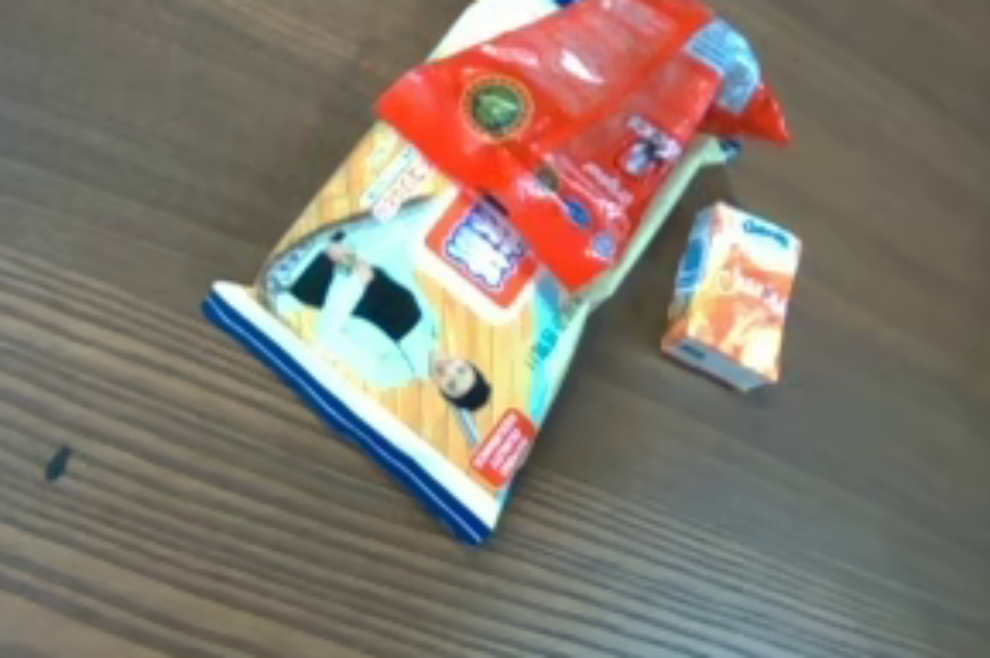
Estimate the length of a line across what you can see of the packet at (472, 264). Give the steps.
Actual span ~ 11.1 cm
Opposite edges: (333, 178), (580, 332)
Span in pixels = sqrt((580 - 333)**2 + (332 - 178)**2) = 291 px
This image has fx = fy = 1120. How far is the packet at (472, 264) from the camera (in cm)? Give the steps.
Depth = focal length * actual span / span in pixels = 1120 * 11.1 / 291 = 42.7 cm
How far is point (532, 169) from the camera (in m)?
0.426
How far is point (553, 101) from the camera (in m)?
0.437
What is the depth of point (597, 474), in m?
0.482
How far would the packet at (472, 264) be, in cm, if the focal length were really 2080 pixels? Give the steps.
Depth = focal length * actual span / span in pixels = 2080 * 11.1 / 291 = 79.3 cm
